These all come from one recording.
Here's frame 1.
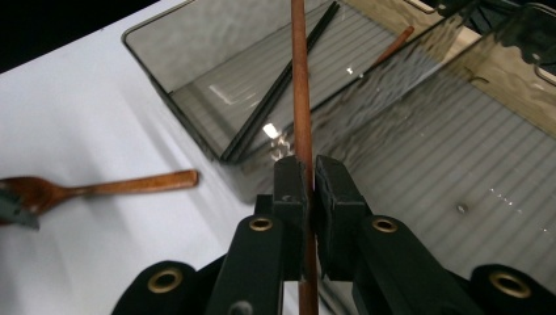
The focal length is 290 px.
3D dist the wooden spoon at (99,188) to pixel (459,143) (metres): 0.307
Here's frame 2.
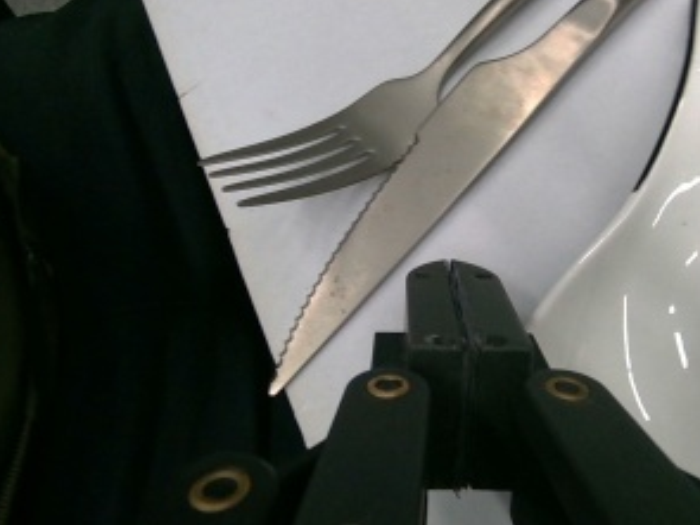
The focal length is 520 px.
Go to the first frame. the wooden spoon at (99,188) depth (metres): 0.235
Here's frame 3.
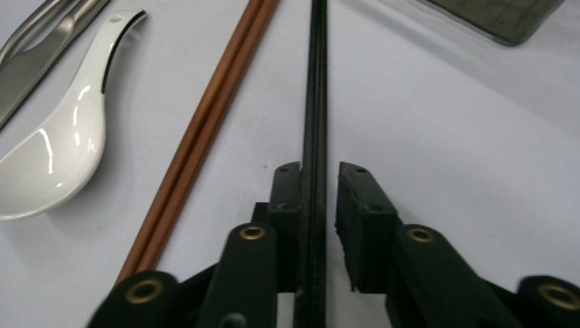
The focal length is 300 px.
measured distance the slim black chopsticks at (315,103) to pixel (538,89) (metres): 0.117
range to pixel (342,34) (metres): 0.169
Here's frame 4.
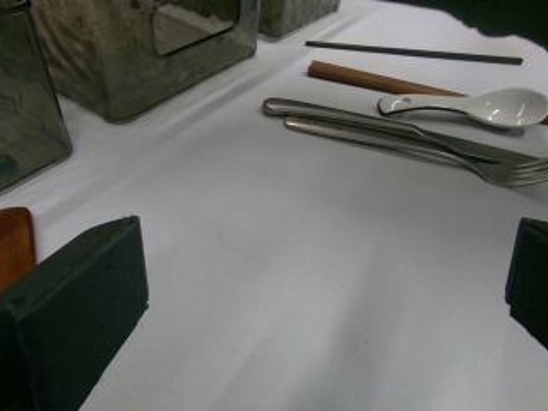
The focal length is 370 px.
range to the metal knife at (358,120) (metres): 0.259
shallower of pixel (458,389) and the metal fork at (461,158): pixel (458,389)
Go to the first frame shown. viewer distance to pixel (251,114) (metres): 0.268
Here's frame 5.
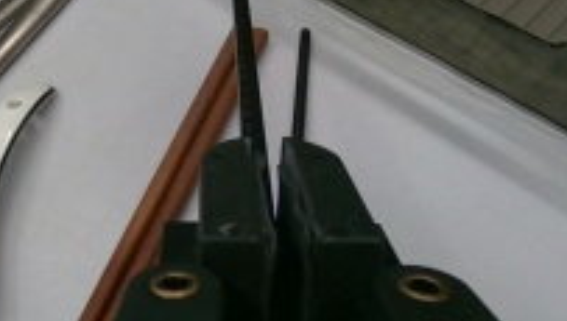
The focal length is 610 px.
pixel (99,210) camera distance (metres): 0.208
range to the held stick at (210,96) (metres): 0.235
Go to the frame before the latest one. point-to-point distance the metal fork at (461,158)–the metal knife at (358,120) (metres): 0.074
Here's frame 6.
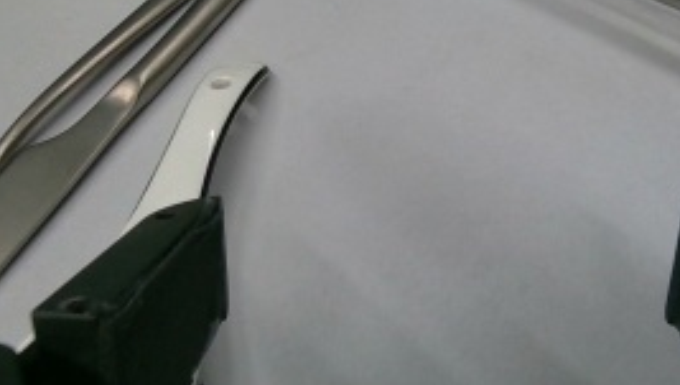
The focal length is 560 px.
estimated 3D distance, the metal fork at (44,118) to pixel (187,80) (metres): 0.044
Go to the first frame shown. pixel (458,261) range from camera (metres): 0.200
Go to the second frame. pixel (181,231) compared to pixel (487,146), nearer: pixel (487,146)
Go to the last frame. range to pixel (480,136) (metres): 0.157
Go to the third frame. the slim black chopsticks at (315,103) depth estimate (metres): 0.149
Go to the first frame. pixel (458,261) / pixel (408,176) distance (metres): 0.070
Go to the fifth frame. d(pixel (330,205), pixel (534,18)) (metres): 0.216
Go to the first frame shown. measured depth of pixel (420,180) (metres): 0.231
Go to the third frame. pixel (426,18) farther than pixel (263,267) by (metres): 0.114
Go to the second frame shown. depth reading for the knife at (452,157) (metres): 0.125
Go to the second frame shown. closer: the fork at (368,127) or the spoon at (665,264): spoon
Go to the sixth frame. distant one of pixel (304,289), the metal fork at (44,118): metal fork at (44,118)
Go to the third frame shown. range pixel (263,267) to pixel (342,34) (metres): 0.149
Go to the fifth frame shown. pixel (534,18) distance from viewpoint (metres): 0.265
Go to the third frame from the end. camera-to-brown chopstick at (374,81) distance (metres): 0.305
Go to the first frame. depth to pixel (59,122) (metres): 0.282
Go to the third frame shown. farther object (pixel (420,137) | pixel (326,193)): pixel (420,137)
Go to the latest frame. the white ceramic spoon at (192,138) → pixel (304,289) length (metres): 0.052
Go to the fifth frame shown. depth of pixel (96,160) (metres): 0.221
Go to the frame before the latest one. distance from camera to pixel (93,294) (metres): 0.186
